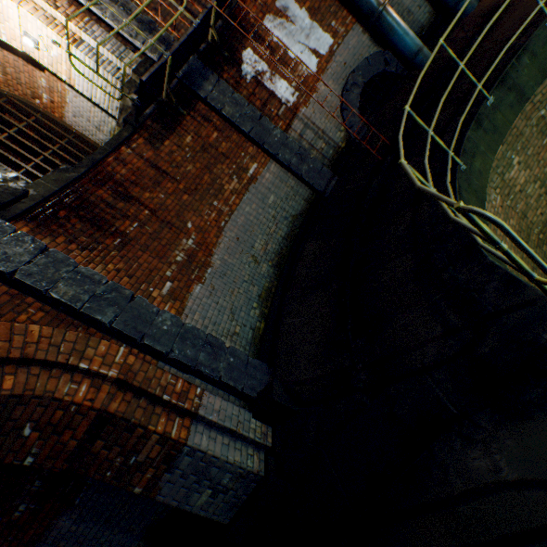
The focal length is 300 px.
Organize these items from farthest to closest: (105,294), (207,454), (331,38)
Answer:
(331,38), (105,294), (207,454)

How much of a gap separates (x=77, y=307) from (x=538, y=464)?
456cm

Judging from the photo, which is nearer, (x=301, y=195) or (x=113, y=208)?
(x=113, y=208)

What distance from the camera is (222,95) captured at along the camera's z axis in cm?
681

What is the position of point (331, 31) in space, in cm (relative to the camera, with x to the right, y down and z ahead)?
(142, -594, 752)

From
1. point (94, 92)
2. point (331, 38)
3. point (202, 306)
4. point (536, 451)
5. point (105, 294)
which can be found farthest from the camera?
point (331, 38)

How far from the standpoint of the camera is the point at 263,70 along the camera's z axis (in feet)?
24.1

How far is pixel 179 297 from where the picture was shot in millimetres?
4803

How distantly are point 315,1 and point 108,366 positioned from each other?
8996mm

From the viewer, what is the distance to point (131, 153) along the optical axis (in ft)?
18.9

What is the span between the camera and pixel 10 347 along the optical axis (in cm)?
277

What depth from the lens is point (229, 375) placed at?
4141mm

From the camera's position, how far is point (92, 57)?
6011 millimetres

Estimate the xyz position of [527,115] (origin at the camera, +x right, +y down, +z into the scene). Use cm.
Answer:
(466, -290, 559)

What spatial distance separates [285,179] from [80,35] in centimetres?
494

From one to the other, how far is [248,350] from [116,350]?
2.13m

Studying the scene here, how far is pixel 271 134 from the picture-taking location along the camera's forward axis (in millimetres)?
7186

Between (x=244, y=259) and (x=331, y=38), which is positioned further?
(x=331, y=38)

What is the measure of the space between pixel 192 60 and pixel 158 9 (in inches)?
51.1

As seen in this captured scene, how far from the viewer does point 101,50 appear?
19.9ft

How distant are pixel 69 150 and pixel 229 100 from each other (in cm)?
467

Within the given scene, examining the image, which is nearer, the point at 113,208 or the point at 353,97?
the point at 113,208

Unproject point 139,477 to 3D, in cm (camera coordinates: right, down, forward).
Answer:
(-153, 232, 330)
